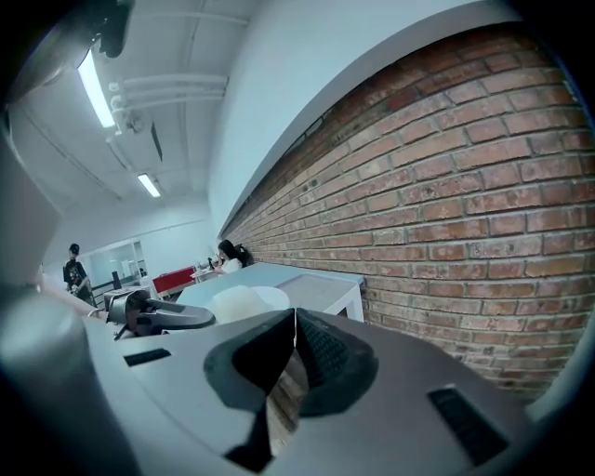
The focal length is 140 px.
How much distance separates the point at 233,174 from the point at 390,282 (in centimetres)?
144.8

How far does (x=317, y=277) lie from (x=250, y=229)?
1199mm

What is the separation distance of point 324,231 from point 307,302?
1.208 feet

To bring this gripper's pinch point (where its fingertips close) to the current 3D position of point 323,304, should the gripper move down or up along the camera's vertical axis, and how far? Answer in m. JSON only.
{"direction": "down", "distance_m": 0.135}

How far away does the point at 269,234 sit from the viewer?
1.206 m

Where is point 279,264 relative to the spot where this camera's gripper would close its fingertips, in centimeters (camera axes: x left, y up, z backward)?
(14.3, -15.1, -106.7)

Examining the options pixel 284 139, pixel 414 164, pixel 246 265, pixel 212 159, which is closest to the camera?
pixel 414 164

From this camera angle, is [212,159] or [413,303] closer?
[413,303]

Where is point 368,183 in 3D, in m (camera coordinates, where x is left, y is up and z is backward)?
(-0.255, 0.203, -0.449)

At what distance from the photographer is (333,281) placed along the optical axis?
1.763 ft

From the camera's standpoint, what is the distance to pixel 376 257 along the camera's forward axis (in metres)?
0.487

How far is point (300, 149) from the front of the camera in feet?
2.183

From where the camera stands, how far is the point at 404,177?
1.141 feet

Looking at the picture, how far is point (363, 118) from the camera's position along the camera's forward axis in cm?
37.9

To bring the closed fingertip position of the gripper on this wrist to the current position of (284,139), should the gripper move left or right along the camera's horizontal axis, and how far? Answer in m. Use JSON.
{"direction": "left", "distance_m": 0.050}

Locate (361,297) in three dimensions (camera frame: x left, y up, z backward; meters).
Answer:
(-0.293, -0.263, -0.583)

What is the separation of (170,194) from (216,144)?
294.5 cm

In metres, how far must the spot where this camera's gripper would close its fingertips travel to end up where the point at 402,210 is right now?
0.463

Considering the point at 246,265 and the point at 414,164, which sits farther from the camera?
the point at 246,265

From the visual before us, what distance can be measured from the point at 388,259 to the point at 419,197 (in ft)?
0.772

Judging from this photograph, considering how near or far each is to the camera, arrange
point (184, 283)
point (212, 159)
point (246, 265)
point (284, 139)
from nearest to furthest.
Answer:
point (284, 139), point (246, 265), point (212, 159), point (184, 283)

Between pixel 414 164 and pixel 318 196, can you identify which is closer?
pixel 414 164

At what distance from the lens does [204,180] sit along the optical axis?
3.383 m

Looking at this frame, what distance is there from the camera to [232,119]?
984mm

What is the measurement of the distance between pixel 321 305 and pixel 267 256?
1032 mm

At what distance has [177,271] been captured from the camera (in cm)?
292.6

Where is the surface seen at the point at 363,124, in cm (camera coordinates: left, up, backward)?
(-23.8, 41.5, -38.8)
